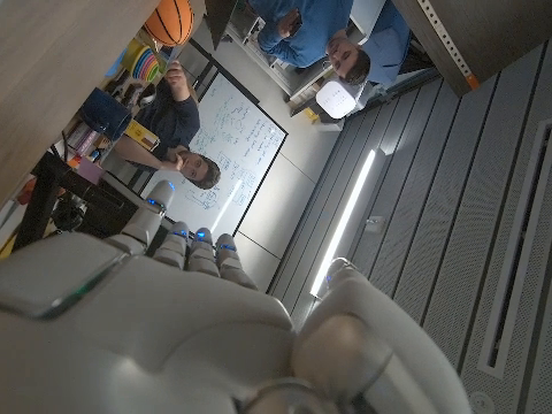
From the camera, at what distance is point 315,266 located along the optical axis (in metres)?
2.068

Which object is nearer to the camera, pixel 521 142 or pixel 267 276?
pixel 521 142

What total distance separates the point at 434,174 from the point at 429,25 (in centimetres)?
74.9

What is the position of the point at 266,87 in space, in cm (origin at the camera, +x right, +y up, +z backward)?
(-9.2, 96.2, -225.4)

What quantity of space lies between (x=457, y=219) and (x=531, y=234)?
305 mm

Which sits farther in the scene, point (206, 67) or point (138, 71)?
point (206, 67)

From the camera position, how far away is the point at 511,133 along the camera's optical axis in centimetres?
136.9

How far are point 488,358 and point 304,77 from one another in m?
1.985

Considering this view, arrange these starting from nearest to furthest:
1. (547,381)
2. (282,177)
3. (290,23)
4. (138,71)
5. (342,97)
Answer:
(138,71) → (547,381) → (290,23) → (342,97) → (282,177)

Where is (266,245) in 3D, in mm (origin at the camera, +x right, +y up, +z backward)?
(-97, -337, -2386)

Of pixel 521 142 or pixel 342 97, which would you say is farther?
pixel 342 97

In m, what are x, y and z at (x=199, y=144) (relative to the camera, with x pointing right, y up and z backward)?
(-0.582, 0.436, -1.899)

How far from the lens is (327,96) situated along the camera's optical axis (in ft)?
6.382

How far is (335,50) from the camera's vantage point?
143.6 centimetres

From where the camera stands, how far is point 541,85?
1354 millimetres

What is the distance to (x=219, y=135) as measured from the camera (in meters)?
1.950

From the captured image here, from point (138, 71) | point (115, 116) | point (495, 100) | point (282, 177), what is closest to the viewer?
point (115, 116)

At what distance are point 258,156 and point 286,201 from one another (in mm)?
551

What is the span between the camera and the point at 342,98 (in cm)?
191.6

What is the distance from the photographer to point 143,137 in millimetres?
722

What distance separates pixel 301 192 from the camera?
8.272 ft

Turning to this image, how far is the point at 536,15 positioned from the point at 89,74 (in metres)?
1.912

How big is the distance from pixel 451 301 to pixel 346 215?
0.811 meters
